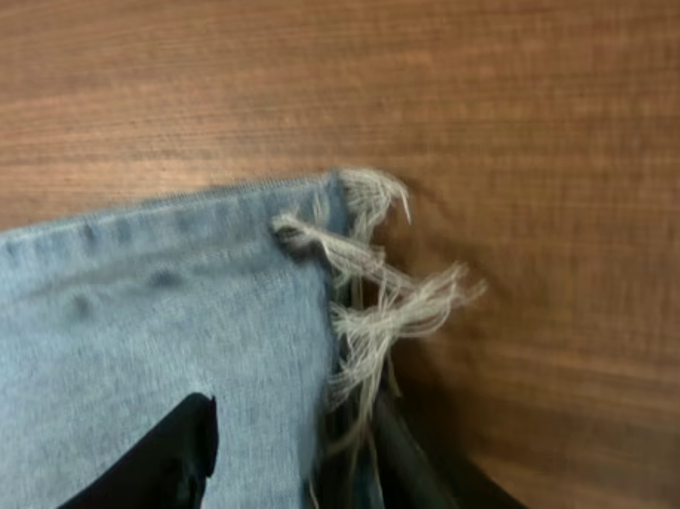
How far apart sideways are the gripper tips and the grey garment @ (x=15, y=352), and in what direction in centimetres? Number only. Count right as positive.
-10.5

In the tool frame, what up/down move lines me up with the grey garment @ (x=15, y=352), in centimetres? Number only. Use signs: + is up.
-4.0

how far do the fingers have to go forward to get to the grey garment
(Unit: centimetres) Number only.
7.1

